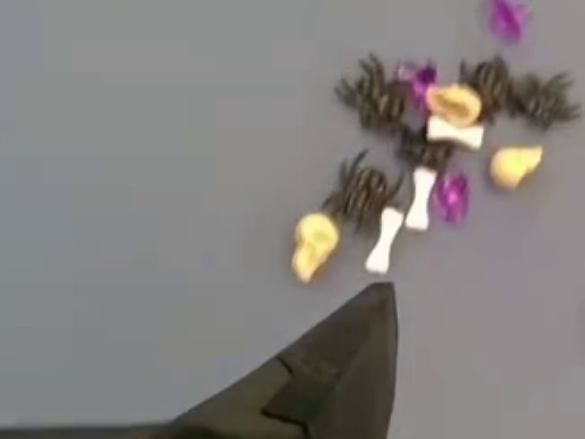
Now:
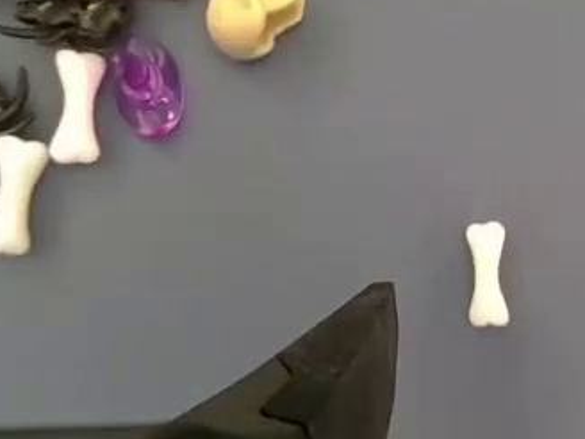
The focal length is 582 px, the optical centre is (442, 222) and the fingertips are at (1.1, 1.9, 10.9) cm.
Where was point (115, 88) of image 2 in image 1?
[438, 192]
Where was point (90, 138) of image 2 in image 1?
[424, 217]
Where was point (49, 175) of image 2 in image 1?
[400, 235]
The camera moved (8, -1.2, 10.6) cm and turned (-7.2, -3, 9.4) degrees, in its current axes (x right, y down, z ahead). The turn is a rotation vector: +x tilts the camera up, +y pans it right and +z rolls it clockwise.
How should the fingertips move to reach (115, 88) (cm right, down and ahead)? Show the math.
In image 1: (438, 192)
Lens distortion: small
Corrected for the turn = (438, 192) rotated by (7.2, 3, -9.4) degrees = (458, 117)
Parallax in x = 458 - 115 = 343 px
Pixels from centre = 458 - 442 = 16 px
Depth = (focal length * move right - pixels from centre * move ahead) / parallax = (582 * 8 - 16 * 10.6) / 343 = (4656 - 169.6) / 343 = 4486.4 / 343 = 13.1 cm
Right of the camera ~ -7.5 cm
Down from the camera ~ -3.1 cm
From the fingertips = (right, down, depth) - fingertips = (-7.5, -3.1, 13.1) - (1.1, 1.9, 10.9) = (-8.6, -5.0, 2.2) cm
Between the fingers? no
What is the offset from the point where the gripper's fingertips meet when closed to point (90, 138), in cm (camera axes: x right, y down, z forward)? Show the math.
In image 1: (424, 217)
Lens distortion: small
Corrected for the turn = (424, 217) rotated by (7.2, 3, -9.4) degrees = (448, 144)
Parallax in x = 448 - 90 = 358 px
Pixels from centre = 448 - 442 = 6 px
Depth = (focal length * move right - pixels from centre * move ahead) / parallax = (582 * 8 - 6 * 10.6) / 358 = (4656 - 63.6) / 358 = 4592.4 / 358 = 12.8 cm
Right of the camera = (x - centre x) * depth / focal length = (90 - 442) * 12.8 / 582 = -7.7 cm
Down from the camera = (y - centre y) * depth / focal length = (138 - 222) * 12.8 / 582 = -1.8 cm
From the fingertips = (right, down, depth) - fingertips = (-7.7, -1.8, 12.8) - (1.1, 1.9, 10.9) = (-8.8, -3.7, 1.9) cm
Between the fingers? no
